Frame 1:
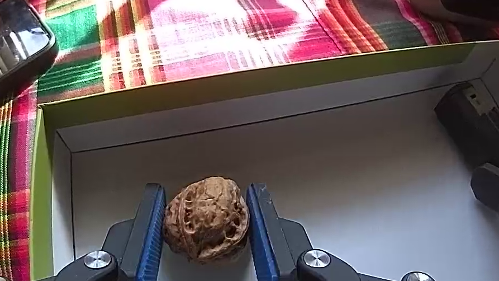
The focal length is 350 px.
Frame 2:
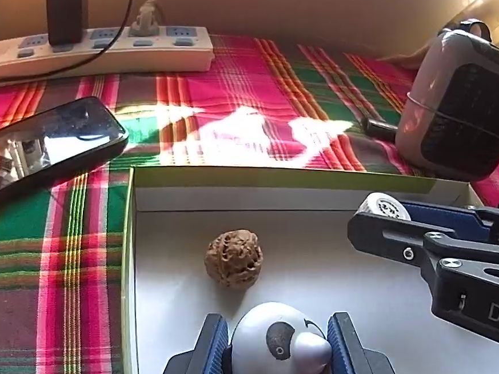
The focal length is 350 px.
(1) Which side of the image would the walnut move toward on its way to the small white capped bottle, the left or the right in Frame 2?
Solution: Right.
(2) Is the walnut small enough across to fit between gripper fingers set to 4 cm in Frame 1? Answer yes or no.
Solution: Yes.
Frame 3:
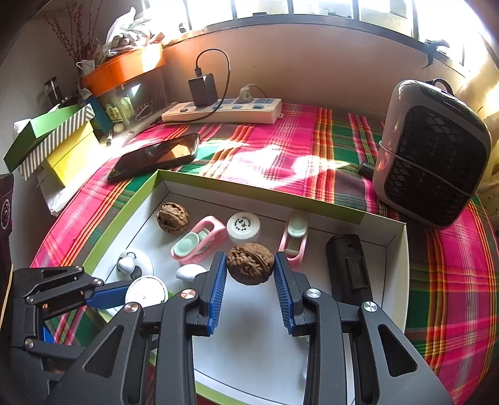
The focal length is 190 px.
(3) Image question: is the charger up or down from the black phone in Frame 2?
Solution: Up.
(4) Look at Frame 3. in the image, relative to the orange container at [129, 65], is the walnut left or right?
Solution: Right.
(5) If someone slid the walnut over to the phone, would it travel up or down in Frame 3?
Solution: Up.
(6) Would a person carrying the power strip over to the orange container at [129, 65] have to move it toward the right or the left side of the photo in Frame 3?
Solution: Left.
